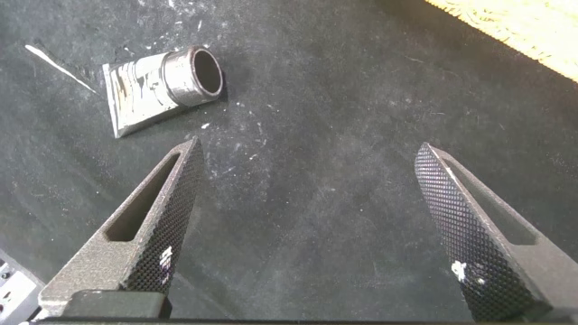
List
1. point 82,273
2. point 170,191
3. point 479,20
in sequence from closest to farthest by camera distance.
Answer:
point 82,273 → point 170,191 → point 479,20

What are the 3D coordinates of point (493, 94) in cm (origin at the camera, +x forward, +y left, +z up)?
(23.2, -16.5, 5.7)

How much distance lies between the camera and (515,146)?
0.756 feet

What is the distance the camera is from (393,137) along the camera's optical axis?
249 millimetres

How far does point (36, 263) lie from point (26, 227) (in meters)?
0.043

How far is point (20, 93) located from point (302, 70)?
32.2 cm

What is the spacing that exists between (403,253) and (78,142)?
0.347 m

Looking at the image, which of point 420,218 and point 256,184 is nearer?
point 420,218

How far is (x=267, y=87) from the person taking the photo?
271 mm

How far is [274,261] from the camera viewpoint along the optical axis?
0.277 metres

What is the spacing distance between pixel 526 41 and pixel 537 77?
0.030 meters

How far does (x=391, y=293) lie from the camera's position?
0.256 metres

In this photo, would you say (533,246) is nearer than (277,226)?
Yes

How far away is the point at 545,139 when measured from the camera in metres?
0.226

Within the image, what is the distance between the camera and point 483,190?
0.090 meters

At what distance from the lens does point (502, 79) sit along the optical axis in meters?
0.230

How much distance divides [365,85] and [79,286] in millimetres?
239

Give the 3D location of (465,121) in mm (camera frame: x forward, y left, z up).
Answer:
(237, -145, 36)

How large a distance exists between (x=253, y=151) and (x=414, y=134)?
142mm

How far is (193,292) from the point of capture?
294 mm

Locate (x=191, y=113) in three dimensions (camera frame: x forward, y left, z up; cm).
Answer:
(28.8, 9.4, 5.2)

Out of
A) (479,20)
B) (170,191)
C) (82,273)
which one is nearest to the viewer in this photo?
(82,273)
